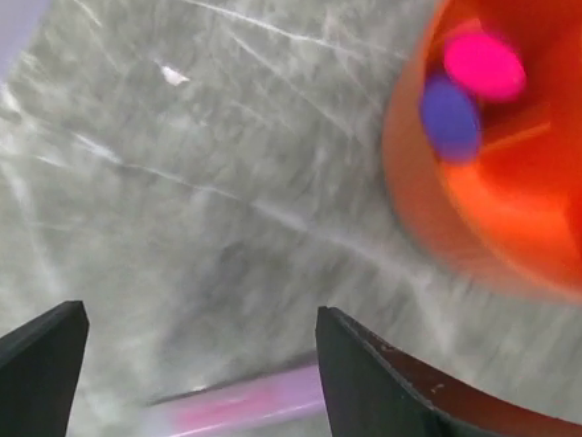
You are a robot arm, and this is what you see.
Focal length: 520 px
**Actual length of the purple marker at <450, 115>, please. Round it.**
3 cm.

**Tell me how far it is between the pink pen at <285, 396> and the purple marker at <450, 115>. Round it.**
17 cm.

